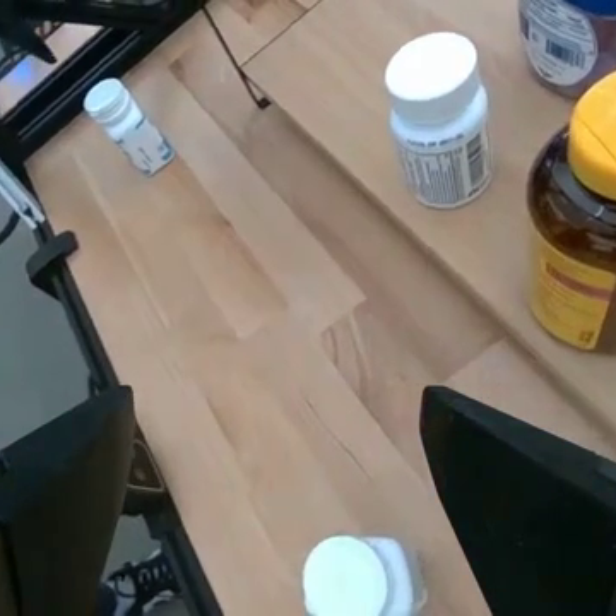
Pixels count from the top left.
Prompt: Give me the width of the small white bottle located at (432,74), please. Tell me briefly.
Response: That'd be about 4.9 cm.

